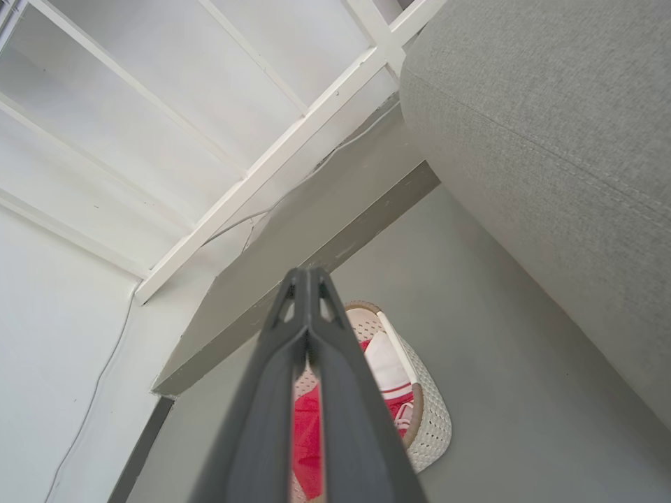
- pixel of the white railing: [267, 175]
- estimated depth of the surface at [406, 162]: 28.5 inches
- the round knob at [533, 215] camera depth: not in this picture
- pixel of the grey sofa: [581, 140]
